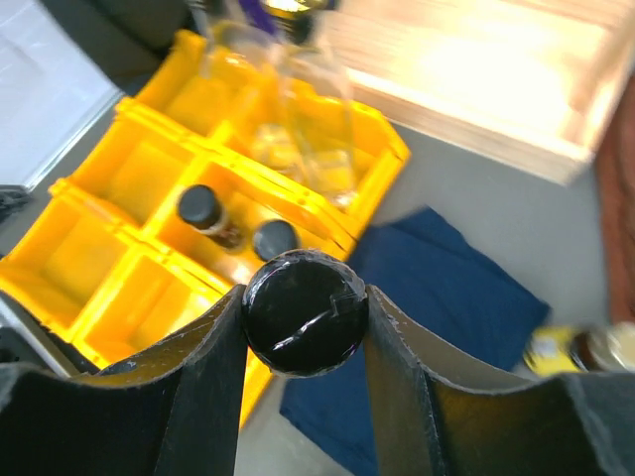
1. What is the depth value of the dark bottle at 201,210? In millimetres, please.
363 mm
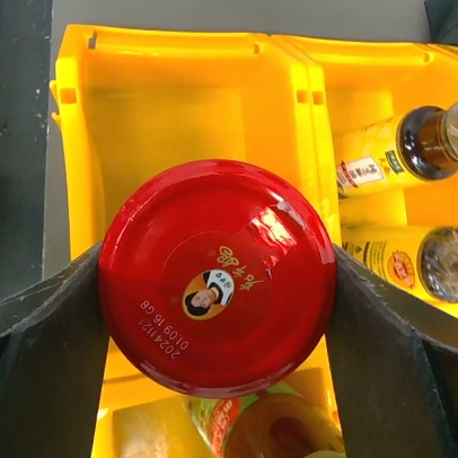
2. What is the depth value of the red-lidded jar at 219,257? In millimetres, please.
114 mm
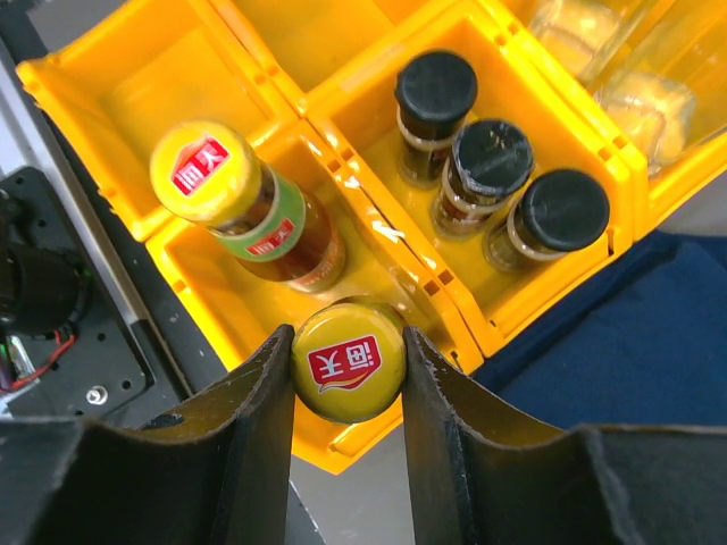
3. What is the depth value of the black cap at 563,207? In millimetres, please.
210 mm
